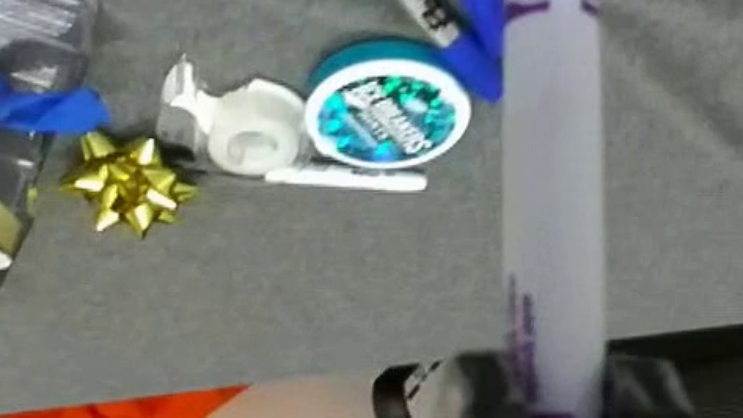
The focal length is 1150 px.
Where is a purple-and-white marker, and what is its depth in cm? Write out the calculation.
Pixel: (553, 129)
Endpoints: (504, 147), (601, 144)
Size in the image = √((601 - 504)² + (147 - 144)²) = 97 px
Physical size ≈ 1.4 cm
Depth = focal length · physical size / size in the image = 1150 · 1.4 / 97 = 16.6 cm
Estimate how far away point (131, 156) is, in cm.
57.4
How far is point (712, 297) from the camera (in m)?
0.747
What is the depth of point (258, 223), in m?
0.659
